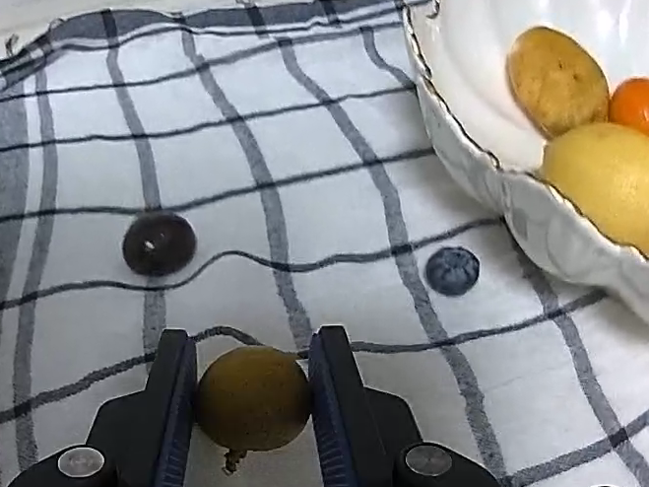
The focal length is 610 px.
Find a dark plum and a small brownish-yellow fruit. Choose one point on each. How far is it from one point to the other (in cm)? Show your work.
Dark plum: pixel (159, 243), depth ~ 23.9 cm
Small brownish-yellow fruit: pixel (254, 400), depth ~ 10.8 cm
Difference in the image plane ~ 4.1 cm
Depth difference = 23.9 - 10.8 = 13.1 cm
Total distance = sqrt(difference in the image plane**2 + depth difference**2) = sqrt(4.1**2 + 13.1**2) = 13.7 cm
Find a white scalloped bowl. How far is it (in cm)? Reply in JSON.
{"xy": [585, 243], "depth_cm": 16.5}
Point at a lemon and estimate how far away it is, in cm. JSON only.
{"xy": [616, 184], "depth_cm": 19.2}
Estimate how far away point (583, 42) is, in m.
0.331
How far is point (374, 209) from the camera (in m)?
0.271
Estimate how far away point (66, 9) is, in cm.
47.2
